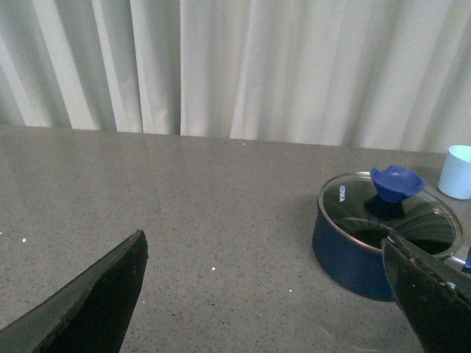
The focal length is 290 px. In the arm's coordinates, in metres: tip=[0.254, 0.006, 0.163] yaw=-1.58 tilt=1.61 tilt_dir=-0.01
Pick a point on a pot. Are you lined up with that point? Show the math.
Pot: pixel (430, 224)
Spot straight below the gripper: below the image
Gap right in the image ≈ 0.235 m
Gap up in the image ≈ 0.209 m
Image right, in the arm's axes = (cos(yaw), sin(yaw)) = (cos(-1.58), sin(-1.58)) = (-0.009, -1.000)
Image up, in the arm's axes = (-sin(yaw), cos(yaw)) = (1.000, -0.009)
Move = gap right × image right + gap up × image up = 0.235 × (-0.009, -1.000) + 0.209 × (1.000, -0.009) = (0.207, -0.237) m
Goal = tip + move = (0.254, 0.006) + (0.207, -0.237) = (0.461, -0.231) m
Length of the move = √(0.207² + (-0.237)²) = 0.315 m
Lined up (within 0.02 m)? 0.315 ≥ 0.02, so no
